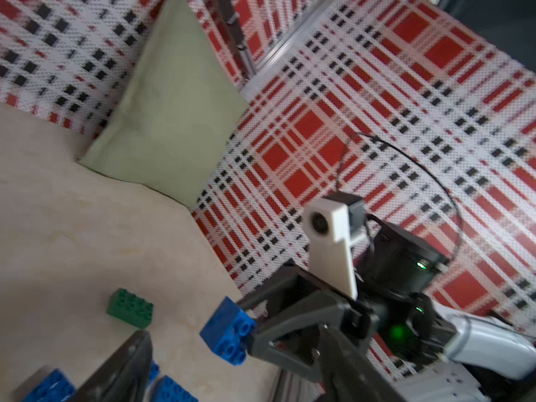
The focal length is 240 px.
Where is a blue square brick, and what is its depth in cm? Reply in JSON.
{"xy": [225, 333], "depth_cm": 15.6}
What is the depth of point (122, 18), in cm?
48.6
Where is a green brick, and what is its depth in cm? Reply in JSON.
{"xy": [129, 308], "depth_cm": 33.9}
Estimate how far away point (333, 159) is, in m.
0.744
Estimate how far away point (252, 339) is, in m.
0.161
